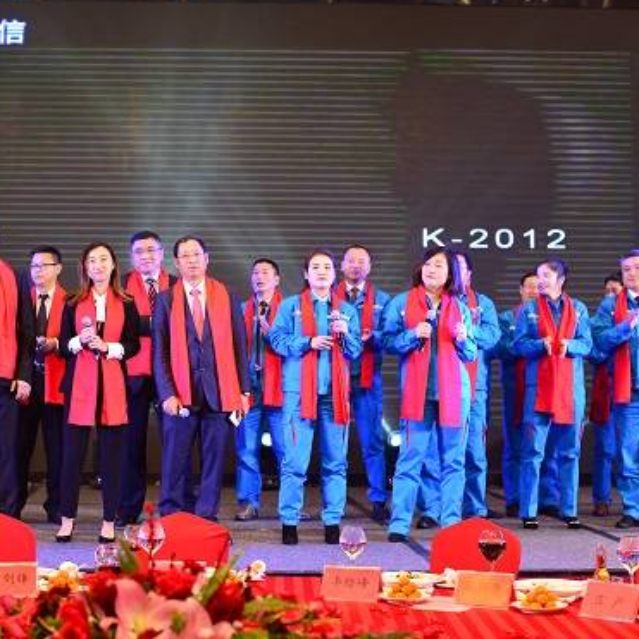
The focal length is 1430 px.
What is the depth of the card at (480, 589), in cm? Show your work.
Opposite edges: (453, 589), (513, 591)
True size: about 20.4 cm
Size in the image = sqrt((513 - 453)^2 + (591 - 589)^2) = 60 px
Distance from the camera = focal length * true size / size in the image = 1430 * 20.4 / 60 = 486.2 cm
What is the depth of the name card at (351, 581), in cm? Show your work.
Opposite edges: (321, 582), (381, 586)
True size: about 19.5 cm
Size in the image = sqrt((381 - 321)^2 + (586 - 582)^2) = 60 px
Distance from the camera = focal length * true size / size in the image = 1430 * 19.5 / 60 = 464.8 cm
